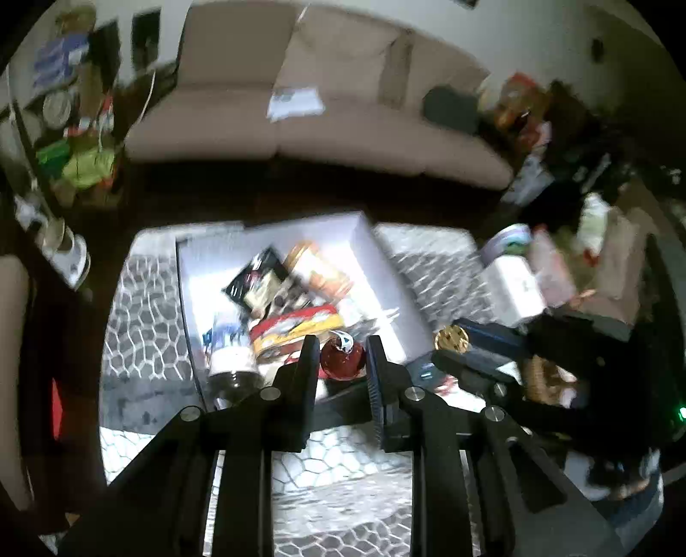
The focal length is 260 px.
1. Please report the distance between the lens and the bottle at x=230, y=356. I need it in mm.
321 millimetres
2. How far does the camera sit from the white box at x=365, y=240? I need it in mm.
494 millimetres
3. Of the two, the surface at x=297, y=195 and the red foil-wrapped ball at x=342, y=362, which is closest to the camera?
the red foil-wrapped ball at x=342, y=362
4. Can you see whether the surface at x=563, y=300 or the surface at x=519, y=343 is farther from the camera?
the surface at x=563, y=300
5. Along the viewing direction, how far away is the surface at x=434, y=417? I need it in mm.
70 millimetres
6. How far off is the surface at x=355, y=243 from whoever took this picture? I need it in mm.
533 millimetres
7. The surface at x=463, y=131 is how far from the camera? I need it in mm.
1291 millimetres
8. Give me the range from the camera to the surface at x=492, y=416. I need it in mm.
65 millimetres
